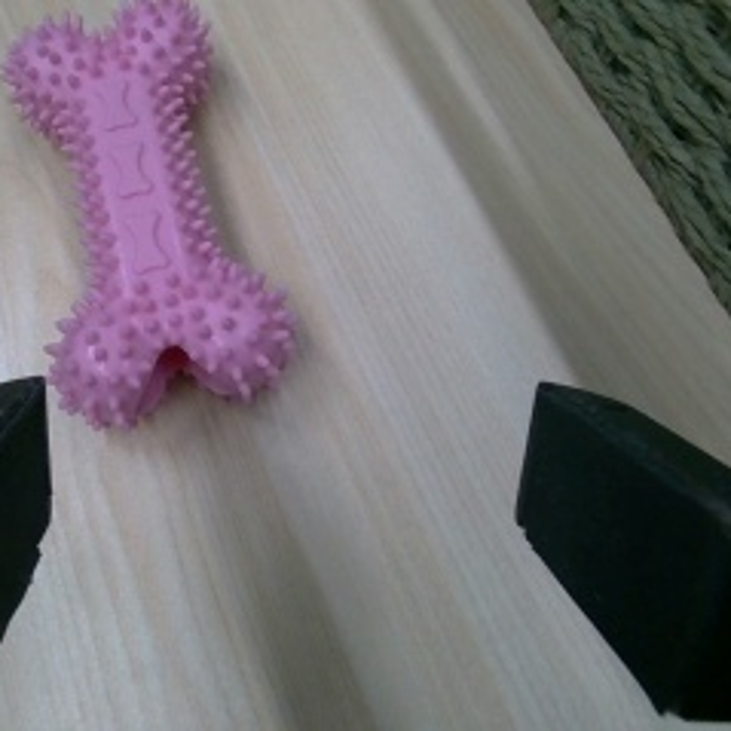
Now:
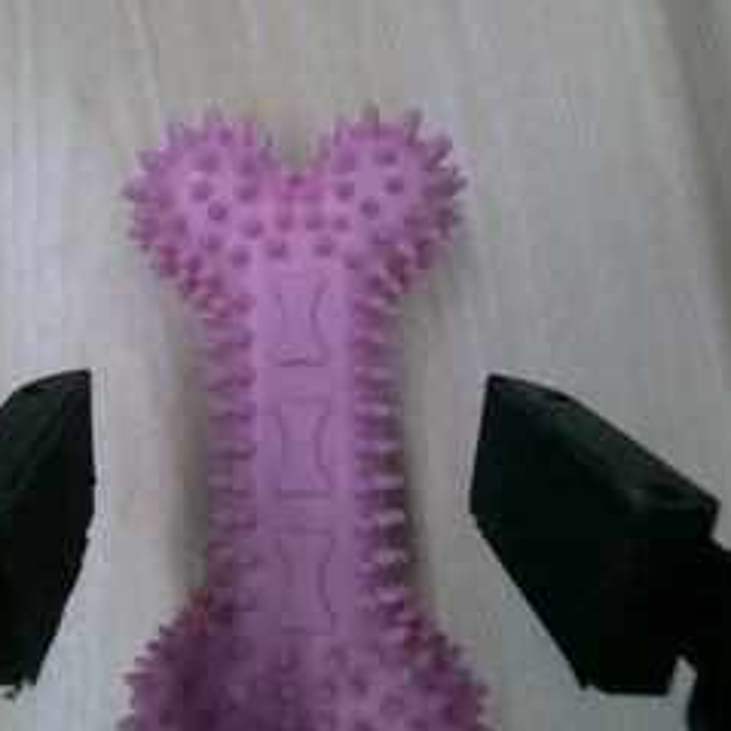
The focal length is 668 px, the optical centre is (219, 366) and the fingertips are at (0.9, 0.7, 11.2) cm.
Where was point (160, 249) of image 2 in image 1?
[25, 96]
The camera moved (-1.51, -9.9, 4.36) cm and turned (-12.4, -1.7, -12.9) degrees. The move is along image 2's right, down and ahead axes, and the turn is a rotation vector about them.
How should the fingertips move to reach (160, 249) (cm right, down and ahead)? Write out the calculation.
Same point in image 1: (25, 96)
Lens distortion: small
Corrected for the turn = (25, 96) rotated by (12.4, 1.7, 12.9) degrees = (113, -129)
Parallax in y = -129 − 249 = -378 px
Pixels from centre = -129 − 366 = -495 px
Depth = (focal length × move down − pixels from centre × move ahead) ÷ parallax = (668 × (-9.9) − (-495) × 4.36) ÷ (-378) = (-6613.2 − (-2158.2)) ÷ (-378) = -4455 ÷ (-378) = 11.8 cm
Right of the camera = (x − centre x) × depth ÷ focal length = (160 − 219) × 11.8 ÷ 668 = -1.0 cm
Down from the camera = (y − centre y) × depth ÷ focal length = (249 − 366) × 11.8 ÷ 668 = -2.1 cm
Offset = (right, down, depth) − fingertips = (-1.0, -2.1, 11.8) − (0.9, 0.7, 11.2) = (-1.9, -2.8, 0.6) cm
Between the fingers? no
